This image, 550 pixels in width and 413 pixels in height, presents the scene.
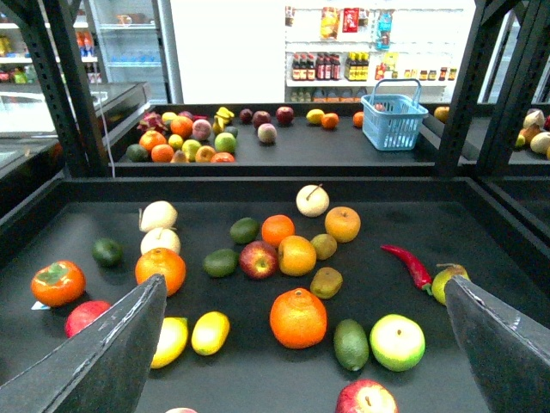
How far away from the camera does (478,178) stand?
1001mm

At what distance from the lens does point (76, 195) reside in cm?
97.0

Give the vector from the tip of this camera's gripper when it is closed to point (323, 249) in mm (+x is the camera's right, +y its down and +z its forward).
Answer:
(100, 64, 663)

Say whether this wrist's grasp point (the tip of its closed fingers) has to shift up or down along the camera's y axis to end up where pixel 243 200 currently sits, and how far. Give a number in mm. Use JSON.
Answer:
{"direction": "up", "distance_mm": 54}

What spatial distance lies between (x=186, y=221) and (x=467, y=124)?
0.816 meters

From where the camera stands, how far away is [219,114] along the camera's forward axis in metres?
1.594

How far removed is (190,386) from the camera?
52.3cm

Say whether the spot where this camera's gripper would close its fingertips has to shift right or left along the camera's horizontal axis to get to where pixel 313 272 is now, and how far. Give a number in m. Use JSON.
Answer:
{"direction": "right", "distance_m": 0.074}

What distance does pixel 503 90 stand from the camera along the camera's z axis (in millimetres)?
900

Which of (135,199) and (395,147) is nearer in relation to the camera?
(135,199)

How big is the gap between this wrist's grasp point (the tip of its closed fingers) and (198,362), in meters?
0.527

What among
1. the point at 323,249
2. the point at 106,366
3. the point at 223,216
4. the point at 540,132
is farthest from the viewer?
the point at 540,132

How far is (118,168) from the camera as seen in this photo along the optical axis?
3.413 feet

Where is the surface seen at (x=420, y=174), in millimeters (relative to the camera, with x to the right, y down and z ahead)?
(465, -117, 1089)

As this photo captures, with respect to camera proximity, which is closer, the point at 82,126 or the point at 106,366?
the point at 106,366

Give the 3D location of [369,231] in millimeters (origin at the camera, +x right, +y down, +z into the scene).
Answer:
(239, 53, 868)

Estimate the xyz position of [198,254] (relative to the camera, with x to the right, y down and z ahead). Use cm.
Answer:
(-17.5, 10.0, 79.0)

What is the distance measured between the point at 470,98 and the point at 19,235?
118.4 cm

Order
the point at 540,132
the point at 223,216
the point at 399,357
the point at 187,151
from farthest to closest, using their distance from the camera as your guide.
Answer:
the point at 540,132, the point at 187,151, the point at 223,216, the point at 399,357

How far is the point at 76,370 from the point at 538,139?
5.614 feet

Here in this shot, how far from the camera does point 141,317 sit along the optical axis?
0.271ft

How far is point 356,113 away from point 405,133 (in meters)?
0.434

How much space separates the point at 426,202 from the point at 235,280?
61.4cm

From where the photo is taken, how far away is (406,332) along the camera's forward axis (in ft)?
1.733

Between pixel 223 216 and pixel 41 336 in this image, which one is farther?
pixel 223 216

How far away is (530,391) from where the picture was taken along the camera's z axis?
0.071 metres

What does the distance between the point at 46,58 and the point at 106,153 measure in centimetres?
29.8
